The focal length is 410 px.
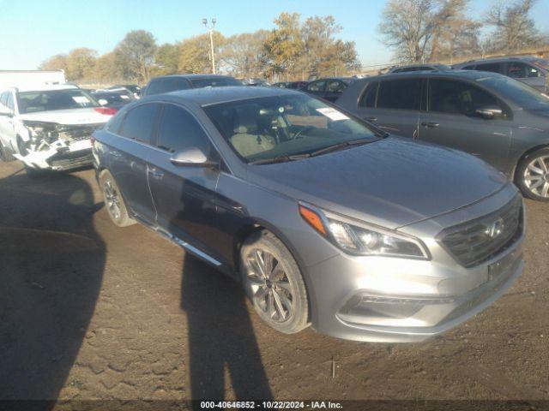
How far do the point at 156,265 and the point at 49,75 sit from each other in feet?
67.6

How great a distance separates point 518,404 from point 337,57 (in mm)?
52947

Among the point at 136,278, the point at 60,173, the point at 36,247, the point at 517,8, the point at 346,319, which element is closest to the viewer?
the point at 346,319

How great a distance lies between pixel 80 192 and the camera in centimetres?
692

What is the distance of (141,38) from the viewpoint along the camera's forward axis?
6944cm

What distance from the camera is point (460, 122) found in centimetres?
531

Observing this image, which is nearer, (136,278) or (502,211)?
(502,211)

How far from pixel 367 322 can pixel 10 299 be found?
3140 millimetres

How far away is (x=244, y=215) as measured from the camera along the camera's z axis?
2842mm

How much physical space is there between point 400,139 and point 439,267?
1788 mm

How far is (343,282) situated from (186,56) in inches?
2620

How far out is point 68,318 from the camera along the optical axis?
3.24 metres

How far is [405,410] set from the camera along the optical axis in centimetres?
220

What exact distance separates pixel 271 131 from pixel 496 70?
13.3 m

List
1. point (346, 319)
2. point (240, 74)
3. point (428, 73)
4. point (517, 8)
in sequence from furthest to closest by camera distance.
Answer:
point (240, 74) > point (517, 8) > point (428, 73) > point (346, 319)

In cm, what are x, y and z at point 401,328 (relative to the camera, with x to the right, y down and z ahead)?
(73, 70, 231)

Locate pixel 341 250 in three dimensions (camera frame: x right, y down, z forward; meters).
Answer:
(0.39, 0.26, 2.33)

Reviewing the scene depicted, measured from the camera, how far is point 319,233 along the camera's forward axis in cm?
241

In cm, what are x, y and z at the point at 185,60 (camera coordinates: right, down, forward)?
(-1385, -2268, 6322)

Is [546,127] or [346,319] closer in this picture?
[346,319]

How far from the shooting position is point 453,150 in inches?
135

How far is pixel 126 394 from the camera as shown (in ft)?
8.00

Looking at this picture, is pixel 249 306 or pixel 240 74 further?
pixel 240 74
